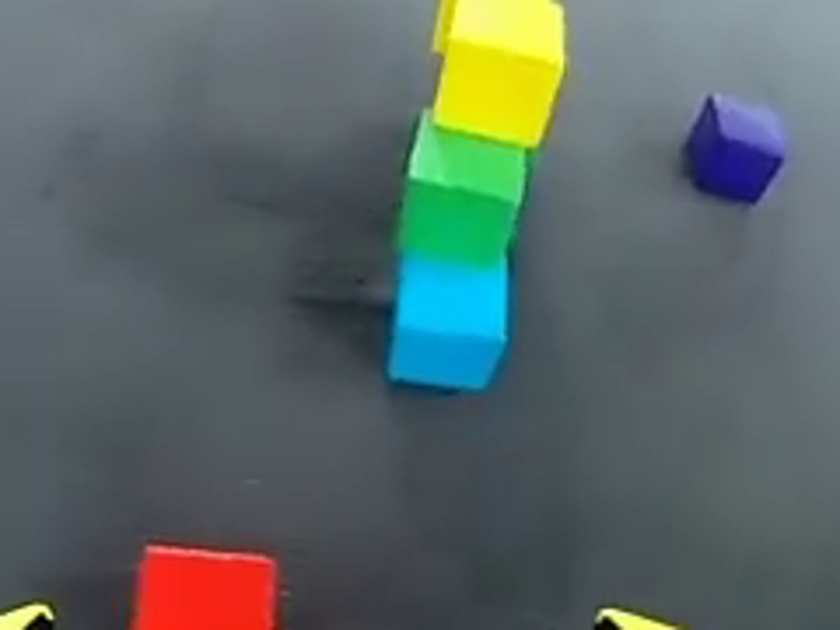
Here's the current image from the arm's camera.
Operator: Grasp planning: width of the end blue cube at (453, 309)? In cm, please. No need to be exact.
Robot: 3cm.
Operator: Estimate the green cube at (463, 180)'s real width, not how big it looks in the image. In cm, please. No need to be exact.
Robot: 3cm.
